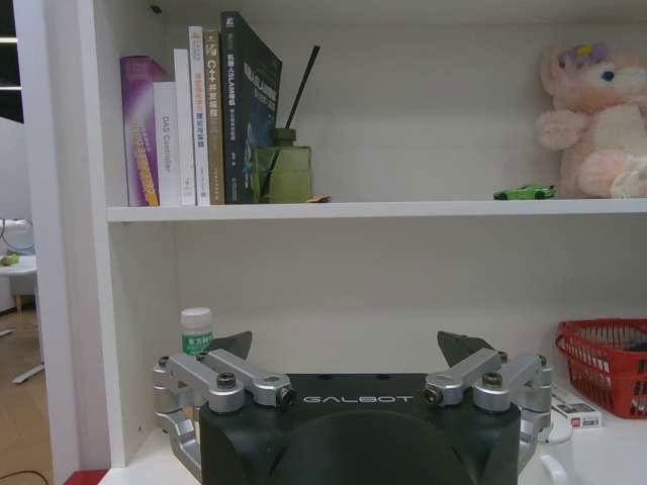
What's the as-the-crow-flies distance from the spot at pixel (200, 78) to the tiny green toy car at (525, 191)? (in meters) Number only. 0.469
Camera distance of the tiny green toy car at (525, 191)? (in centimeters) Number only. 55.3
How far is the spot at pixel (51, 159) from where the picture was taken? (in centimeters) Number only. 71.5
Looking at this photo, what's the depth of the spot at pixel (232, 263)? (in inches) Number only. 29.1
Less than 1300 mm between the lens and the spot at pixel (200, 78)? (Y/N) Y
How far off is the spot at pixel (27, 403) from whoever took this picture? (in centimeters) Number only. 231.2
